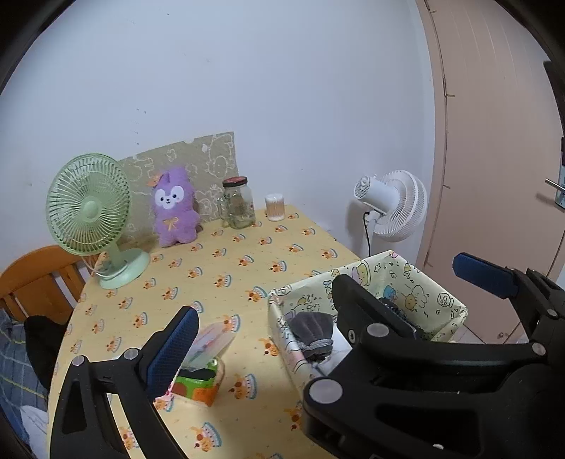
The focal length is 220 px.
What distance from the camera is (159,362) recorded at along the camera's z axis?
0.07m

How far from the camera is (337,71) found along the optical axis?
59.9cm

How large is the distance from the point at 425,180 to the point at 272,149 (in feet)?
3.02

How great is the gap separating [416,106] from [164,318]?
1310mm

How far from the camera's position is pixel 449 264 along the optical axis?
1.00m

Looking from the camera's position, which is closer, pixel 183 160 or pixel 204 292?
pixel 204 292

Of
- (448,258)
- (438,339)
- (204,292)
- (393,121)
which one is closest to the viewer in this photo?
(438,339)

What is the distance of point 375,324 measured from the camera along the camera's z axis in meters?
0.06

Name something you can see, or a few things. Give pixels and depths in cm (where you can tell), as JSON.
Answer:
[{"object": "purple plush toy", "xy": [174, 208], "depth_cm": 53.4}, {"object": "glass jar", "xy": [238, 203]}, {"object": "green desk fan", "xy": [94, 215]}, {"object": "white floor fan", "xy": [396, 208], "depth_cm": 71.1}, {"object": "wooden chair", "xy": [39, 279]}, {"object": "tissue pack", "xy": [201, 371], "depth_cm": 22.9}]

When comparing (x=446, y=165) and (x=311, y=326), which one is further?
(x=446, y=165)

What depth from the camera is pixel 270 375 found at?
0.25 meters

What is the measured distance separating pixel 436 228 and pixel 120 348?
4.725 ft

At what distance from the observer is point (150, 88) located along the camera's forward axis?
419mm

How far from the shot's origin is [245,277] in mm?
428

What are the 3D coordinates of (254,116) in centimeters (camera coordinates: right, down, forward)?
(-9.8, -41.3, 59.4)

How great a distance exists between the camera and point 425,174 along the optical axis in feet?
3.30

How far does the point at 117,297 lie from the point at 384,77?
1.22 m

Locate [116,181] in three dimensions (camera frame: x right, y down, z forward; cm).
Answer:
(-35.2, -13.7, 33.6)
